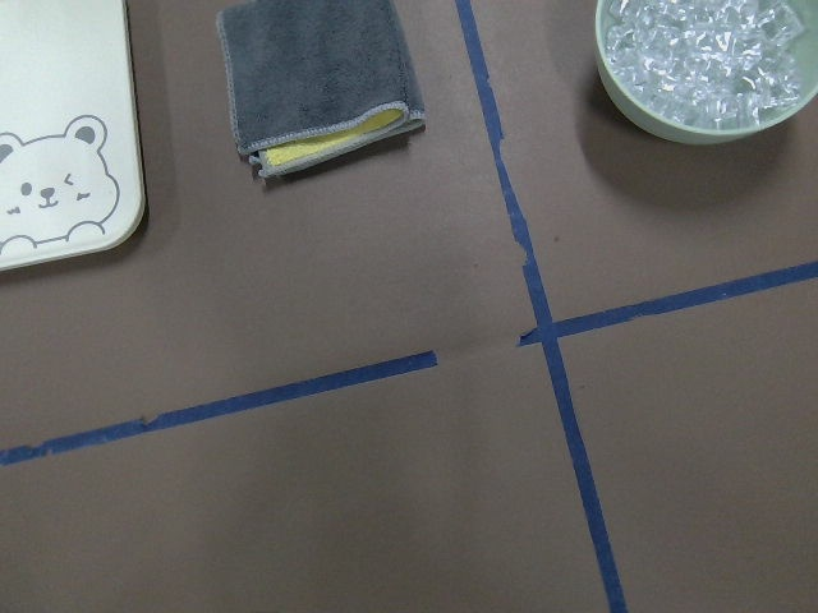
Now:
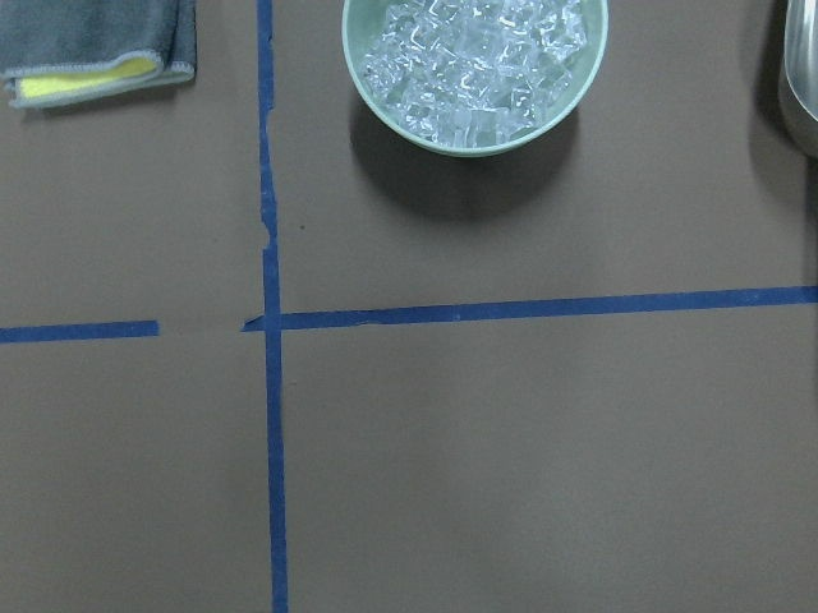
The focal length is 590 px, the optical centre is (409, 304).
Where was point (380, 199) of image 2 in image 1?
[624, 201]
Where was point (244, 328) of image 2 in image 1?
[521, 343]
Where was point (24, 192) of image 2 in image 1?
[279, 254]
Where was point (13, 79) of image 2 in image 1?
[257, 152]
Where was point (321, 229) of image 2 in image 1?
[574, 237]
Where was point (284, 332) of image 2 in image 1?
[560, 339]
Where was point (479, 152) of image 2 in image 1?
[746, 132]
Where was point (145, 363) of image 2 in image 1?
[429, 394]
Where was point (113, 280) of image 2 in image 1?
[382, 320]
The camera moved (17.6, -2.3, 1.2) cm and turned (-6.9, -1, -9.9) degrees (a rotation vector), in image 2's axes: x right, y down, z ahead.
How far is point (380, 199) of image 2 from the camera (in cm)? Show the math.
Same point in image 1: (624, 201)
Lens distortion: small
With the camera's turn undone = (624, 201) rotated by (6.9, 1, 9.9) degrees = (663, 166)
Disparity in x = 663 - 380 = 283 px
Pixels from centre = 663 - 409 = 254 px
Depth = (focal length * move right - pixels from centre * move ahead) / disparity = (590 * 17.6 - 254 * 1.2) / 283 = (10384 - 304.8) / 283 = 10079.2 / 283 = 35.6 cm
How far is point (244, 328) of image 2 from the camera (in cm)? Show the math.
Same point in image 1: (521, 343)
Lens distortion: small
With the camera's turn undone = (521, 343) rotated by (6.9, 1, 9.9) degrees = (529, 292)
Disparity in x = 529 - 244 = 285 px
Pixels from centre = 529 - 409 = 120 px
Depth = (focal length * move right - pixels from centre * move ahead) / disparity = (590 * 17.6 - 120 * 1.2) / 285 = (10384 - 144) / 285 = 10240 / 285 = 35.9 cm
